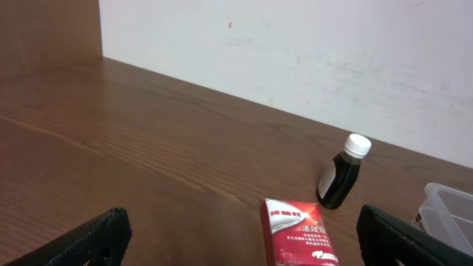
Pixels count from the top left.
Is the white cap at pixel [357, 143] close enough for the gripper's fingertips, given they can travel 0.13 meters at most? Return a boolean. false
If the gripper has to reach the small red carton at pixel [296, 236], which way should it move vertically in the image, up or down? down
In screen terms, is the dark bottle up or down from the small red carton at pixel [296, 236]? up
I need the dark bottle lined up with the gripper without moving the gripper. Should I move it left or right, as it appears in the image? left
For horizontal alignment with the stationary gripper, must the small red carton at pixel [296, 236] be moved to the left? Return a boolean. true
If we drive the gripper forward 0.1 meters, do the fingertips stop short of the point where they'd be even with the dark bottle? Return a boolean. true
